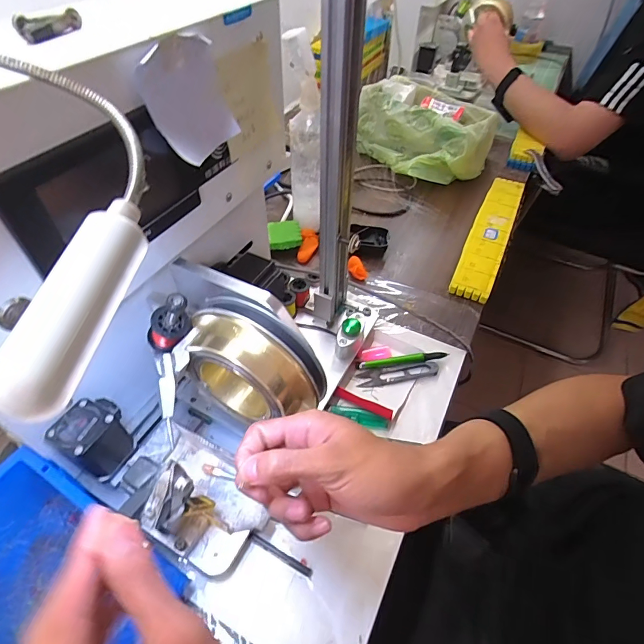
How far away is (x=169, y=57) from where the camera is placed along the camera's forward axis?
266mm

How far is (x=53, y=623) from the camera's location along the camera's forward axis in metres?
0.16

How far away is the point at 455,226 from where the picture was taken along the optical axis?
2.251 ft

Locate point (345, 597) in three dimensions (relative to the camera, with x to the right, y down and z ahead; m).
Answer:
(0.020, 0.235, 0.341)

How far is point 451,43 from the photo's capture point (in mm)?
878

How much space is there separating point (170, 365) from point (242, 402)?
7.2 cm

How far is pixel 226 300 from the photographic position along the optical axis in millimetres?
296

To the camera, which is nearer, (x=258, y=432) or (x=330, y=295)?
(x=258, y=432)

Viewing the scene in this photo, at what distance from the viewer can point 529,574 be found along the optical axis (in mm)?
411

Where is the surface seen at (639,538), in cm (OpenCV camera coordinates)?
(30.5, 20.8, 38.4)

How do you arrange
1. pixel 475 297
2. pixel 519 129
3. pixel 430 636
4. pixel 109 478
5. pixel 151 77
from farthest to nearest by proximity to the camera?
1. pixel 519 129
2. pixel 475 297
3. pixel 430 636
4. pixel 109 478
5. pixel 151 77

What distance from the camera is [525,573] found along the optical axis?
0.41m

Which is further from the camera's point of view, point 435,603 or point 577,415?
point 435,603

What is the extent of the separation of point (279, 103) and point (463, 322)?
0.35 metres

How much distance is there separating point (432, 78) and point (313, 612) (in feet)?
3.31

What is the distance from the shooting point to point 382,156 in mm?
775

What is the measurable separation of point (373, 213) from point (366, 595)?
0.56m

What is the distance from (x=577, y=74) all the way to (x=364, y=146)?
0.74 meters

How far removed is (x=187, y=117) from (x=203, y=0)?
176mm

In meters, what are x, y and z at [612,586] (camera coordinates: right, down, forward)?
(0.276, 0.252, 0.381)

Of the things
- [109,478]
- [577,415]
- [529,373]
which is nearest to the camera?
[577,415]

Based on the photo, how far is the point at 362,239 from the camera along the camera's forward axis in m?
0.62

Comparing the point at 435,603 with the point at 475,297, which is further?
the point at 475,297
